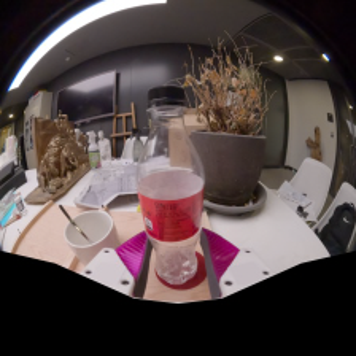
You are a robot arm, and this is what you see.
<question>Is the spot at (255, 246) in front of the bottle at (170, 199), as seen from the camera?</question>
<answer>No</answer>
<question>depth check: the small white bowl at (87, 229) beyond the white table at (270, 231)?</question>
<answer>No</answer>
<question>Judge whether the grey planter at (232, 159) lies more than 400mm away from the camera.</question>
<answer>No</answer>
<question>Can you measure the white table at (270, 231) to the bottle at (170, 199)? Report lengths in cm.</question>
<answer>The distance from the white table at (270, 231) to the bottle at (170, 199) is 30.3cm.</answer>
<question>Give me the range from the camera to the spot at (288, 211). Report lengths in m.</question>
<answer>From the viewpoint of this photo, the spot at (288, 211) is 0.313m away.</answer>
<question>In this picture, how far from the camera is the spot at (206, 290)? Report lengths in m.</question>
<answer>The distance from the camera to the spot at (206, 290) is 0.153m.</answer>
